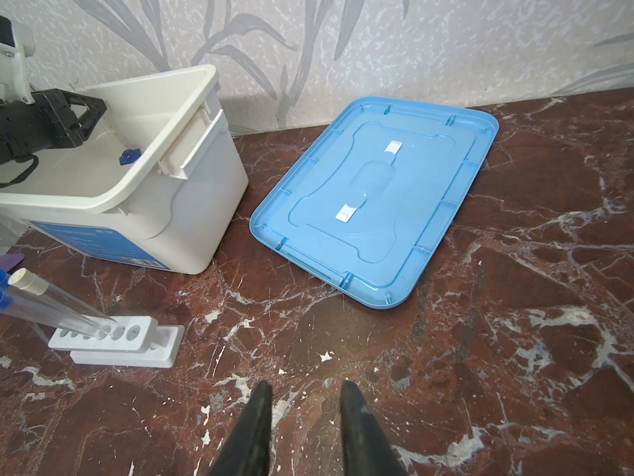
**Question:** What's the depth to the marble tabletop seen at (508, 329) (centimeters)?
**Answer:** around 26.7 centimeters

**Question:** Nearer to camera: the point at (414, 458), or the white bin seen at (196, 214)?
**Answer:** the point at (414, 458)

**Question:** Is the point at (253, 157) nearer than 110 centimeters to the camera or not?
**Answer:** yes

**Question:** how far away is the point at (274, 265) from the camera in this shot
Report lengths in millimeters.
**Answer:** around 364 millimeters

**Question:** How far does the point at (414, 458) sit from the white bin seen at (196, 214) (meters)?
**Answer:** around 0.333 meters

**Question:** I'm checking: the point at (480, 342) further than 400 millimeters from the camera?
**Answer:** no

